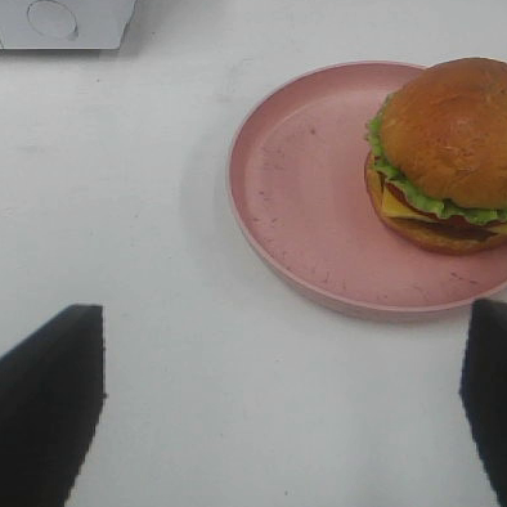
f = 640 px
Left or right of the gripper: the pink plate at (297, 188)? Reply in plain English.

Compared with the jaws, the pink plate at (297, 188) is off to the right.

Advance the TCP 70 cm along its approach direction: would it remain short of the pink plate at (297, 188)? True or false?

false

